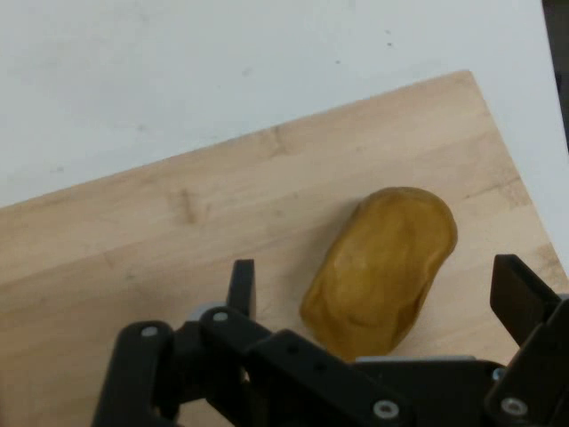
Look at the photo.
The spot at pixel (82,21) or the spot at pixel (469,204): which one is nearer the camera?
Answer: spot at pixel (469,204)
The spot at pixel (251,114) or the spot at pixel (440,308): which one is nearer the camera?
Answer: spot at pixel (440,308)
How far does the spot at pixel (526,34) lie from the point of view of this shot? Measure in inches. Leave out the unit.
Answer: 11.2
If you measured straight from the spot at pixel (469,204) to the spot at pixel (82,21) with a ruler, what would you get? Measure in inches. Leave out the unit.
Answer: 8.6
